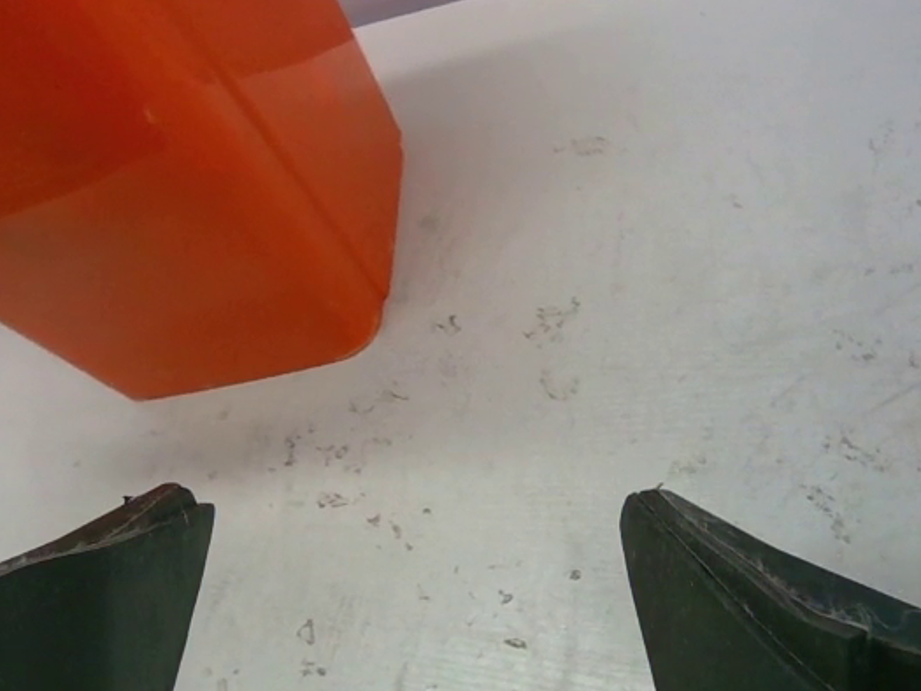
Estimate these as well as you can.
### Would moving the gripper 10 centimetres in its pointing direction leave it still before the orange bottle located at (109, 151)?
yep

